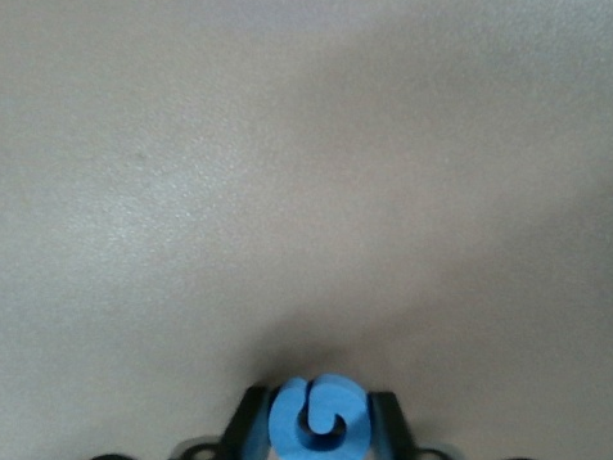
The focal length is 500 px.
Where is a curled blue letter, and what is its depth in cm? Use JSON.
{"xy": [321, 427], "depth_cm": 14.8}
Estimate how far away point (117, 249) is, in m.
0.150
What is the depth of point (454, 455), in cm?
15.7
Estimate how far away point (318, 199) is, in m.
0.144
